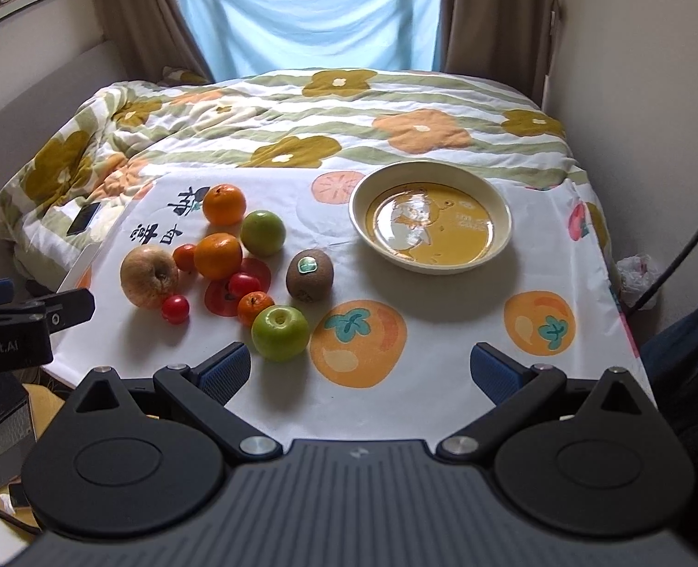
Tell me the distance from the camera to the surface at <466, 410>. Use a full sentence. The estimated depth of the surface at <466, 410> from the camera is 282 millimeters.
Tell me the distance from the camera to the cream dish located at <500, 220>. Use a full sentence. The estimated depth of the cream dish located at <500, 220> from the camera is 395 millimeters.
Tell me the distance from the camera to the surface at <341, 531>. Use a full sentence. The estimated depth of the surface at <341, 531> from the camera is 39 millimeters.
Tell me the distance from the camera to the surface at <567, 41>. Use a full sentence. The estimated depth of the surface at <567, 41> from the camera is 902 millimeters.
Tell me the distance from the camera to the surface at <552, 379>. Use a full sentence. The estimated depth of the surface at <552, 379> from the camera is 78 millimeters.
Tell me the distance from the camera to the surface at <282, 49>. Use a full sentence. The estimated depth of the surface at <282, 49> from the camera is 1414 millimeters.
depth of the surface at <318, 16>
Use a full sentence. The camera is separated from the surface at <318, 16> by 1275 millimeters.
